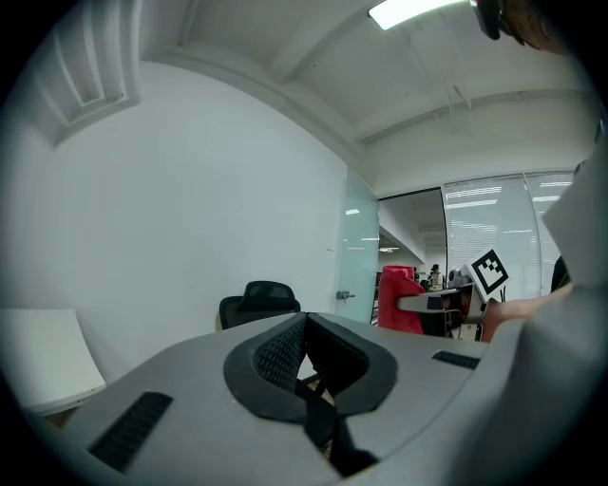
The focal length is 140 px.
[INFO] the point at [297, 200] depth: 1167mm.
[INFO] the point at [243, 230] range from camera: 886mm.
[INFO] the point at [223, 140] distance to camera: 790mm.
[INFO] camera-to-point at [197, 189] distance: 705mm.
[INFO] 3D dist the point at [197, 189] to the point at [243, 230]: 384mm.
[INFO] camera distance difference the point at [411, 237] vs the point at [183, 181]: 3549mm.
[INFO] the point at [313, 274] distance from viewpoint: 1234mm.
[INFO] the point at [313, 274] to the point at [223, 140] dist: 1261mm.
